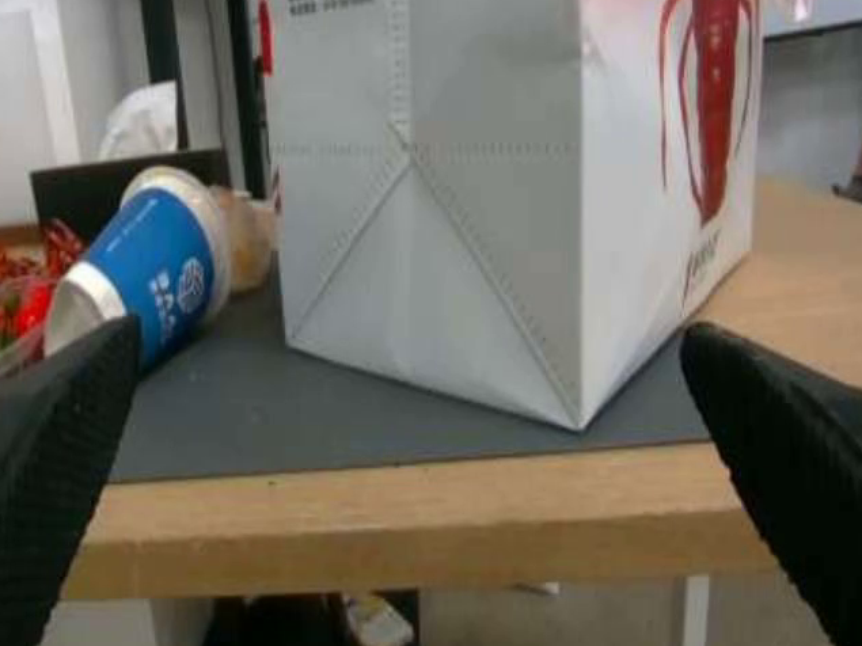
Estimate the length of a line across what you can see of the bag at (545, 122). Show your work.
Actual size: about 28.6 cm
Edge pixels: (269, 122), (756, 122)
Size in pixels = 756 - 269 = 487 px
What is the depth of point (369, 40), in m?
0.314
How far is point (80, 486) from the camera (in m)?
0.096
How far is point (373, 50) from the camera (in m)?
0.315
